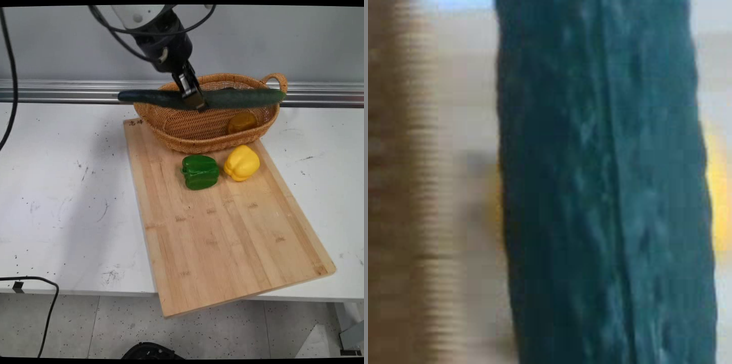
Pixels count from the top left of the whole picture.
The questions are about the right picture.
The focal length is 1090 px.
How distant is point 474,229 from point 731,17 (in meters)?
0.14

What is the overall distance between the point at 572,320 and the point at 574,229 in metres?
0.01

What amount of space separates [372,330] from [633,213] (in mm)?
255

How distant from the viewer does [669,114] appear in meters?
0.16

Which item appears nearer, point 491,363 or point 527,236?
point 527,236

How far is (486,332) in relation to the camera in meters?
0.41

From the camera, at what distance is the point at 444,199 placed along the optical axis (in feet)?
1.17

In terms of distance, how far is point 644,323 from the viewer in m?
0.15

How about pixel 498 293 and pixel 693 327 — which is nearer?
pixel 693 327

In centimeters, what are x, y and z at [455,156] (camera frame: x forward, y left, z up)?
(43.3, 3.7, 1.1)

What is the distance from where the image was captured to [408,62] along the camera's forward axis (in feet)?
1.20

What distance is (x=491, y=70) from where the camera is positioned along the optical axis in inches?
17.48

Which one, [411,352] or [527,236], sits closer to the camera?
[527,236]

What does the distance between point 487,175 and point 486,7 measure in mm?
71

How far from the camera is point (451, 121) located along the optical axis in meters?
0.44

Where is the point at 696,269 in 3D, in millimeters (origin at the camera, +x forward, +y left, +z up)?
(158, -21, -13)

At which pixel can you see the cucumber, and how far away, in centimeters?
(604,226), 15.2 centimeters

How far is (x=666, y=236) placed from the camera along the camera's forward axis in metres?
0.15
